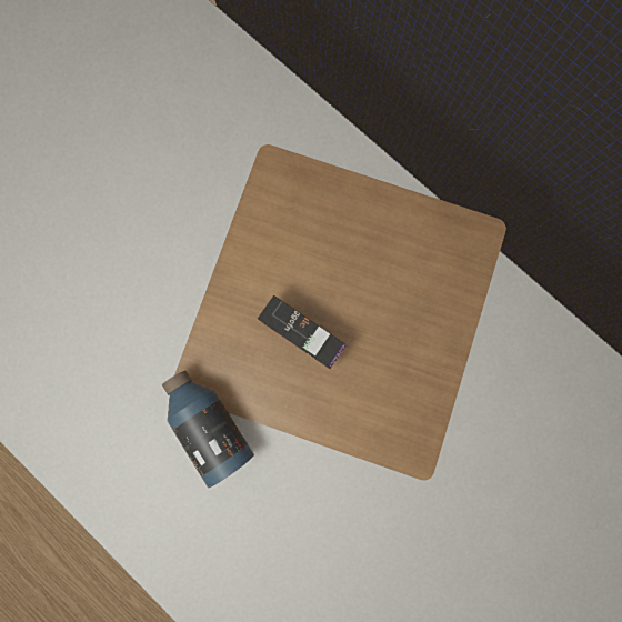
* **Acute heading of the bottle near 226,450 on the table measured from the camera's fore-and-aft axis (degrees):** 34°
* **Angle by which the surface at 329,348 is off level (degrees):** 0°
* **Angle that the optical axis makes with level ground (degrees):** 83°
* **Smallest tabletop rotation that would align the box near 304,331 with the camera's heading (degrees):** 56°
